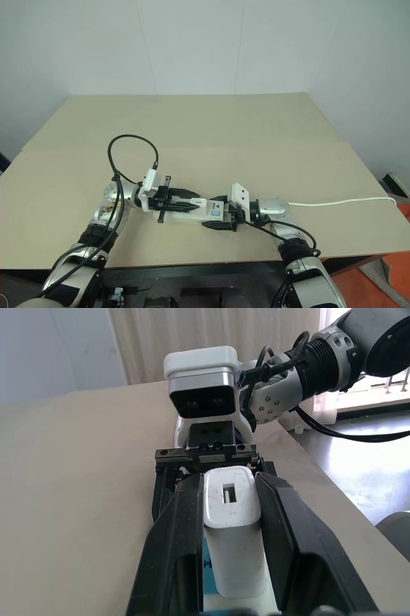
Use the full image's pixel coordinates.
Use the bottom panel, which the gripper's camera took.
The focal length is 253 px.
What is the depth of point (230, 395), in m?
0.160
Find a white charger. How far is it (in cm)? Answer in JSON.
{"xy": [232, 520], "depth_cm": 8.7}
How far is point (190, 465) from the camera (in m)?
0.190
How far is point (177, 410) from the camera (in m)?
0.175
